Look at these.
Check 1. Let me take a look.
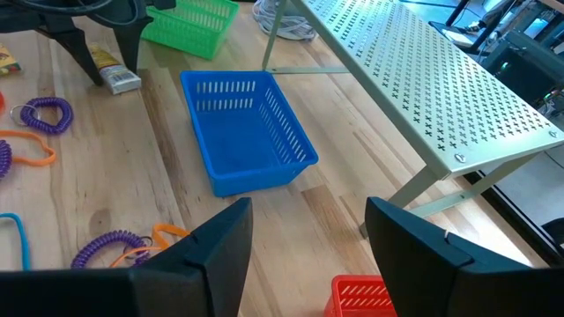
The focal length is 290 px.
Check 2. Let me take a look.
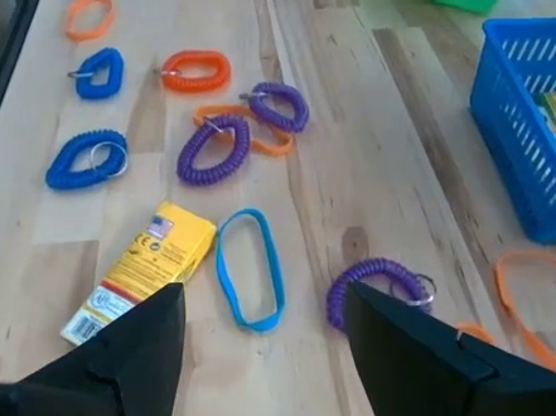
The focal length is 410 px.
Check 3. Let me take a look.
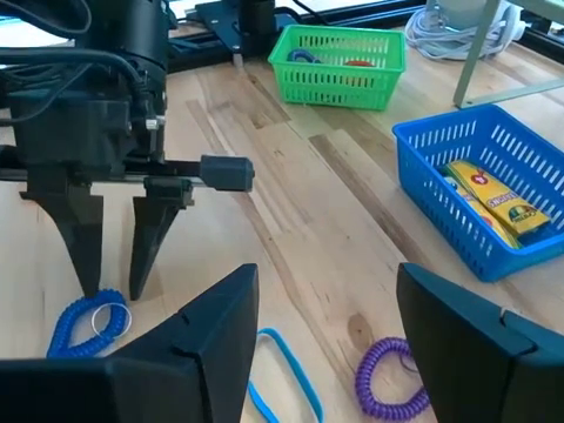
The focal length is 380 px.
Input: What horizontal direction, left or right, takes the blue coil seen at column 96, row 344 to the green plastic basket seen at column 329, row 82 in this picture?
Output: right
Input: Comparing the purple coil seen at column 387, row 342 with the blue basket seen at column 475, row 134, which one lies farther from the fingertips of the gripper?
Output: the blue basket
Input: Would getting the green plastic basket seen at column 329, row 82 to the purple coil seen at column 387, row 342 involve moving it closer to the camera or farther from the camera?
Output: closer
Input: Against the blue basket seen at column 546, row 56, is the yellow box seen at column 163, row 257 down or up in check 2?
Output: down
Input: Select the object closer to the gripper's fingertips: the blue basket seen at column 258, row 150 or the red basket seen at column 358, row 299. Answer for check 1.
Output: the red basket
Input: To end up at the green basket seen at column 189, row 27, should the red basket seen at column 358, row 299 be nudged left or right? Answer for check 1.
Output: left
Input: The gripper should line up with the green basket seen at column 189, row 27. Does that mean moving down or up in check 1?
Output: up
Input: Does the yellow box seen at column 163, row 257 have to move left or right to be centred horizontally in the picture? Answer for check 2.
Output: right
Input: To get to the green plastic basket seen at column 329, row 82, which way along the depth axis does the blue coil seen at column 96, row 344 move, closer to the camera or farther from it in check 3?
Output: farther
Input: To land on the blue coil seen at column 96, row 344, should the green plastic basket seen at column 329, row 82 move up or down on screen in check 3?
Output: down
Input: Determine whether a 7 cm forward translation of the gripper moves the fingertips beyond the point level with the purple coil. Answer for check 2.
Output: no
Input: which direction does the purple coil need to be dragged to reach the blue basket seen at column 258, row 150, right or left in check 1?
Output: right
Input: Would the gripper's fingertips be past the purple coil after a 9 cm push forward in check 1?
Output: no
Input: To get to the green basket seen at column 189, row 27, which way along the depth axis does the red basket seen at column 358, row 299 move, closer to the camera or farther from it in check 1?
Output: farther
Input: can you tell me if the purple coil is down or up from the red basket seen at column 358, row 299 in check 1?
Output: up
